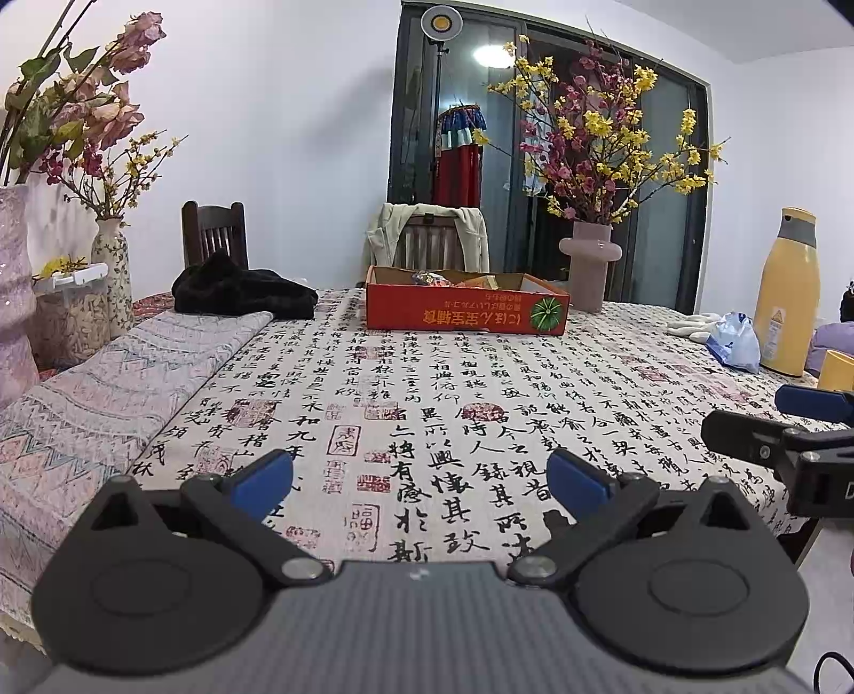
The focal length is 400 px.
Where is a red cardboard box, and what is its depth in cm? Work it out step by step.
Pixel: (526, 305)
Edge pixels: (366, 297), (568, 306)
Size in the image = √((568 − 366)² + (306 − 297)²) = 202 px
Physical size ≈ 32.0 cm
Depth = focal length × physical size ÷ size in the image = 400 × 32.0 ÷ 202 = 63.4 cm
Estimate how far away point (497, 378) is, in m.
0.45
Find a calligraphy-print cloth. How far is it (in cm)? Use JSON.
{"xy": [419, 442], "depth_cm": 31.1}
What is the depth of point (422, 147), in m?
2.08
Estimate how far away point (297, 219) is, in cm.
195.7
